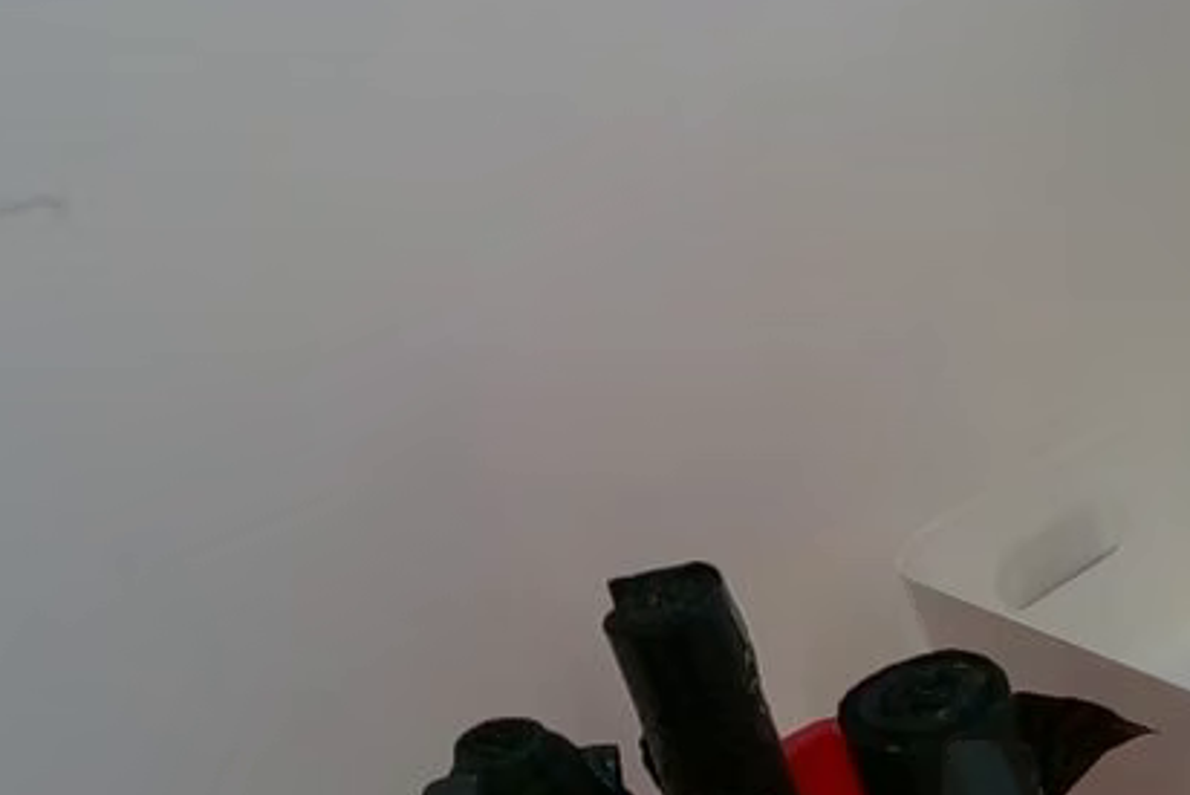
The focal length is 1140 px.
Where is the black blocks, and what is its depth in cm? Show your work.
Location: (723, 701)
Endpoints: (639, 724), (760, 685)
Size in pixels = √((760 - 639)² + (724 - 685)²) = 127 px
Actual size ≈ 4.3 cm
Distance = focal length × actual size / size in pixels = 1140 × 4.3 / 127 = 38.6 cm
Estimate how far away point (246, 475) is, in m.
0.426
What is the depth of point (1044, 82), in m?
0.578
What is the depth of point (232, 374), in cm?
42.0
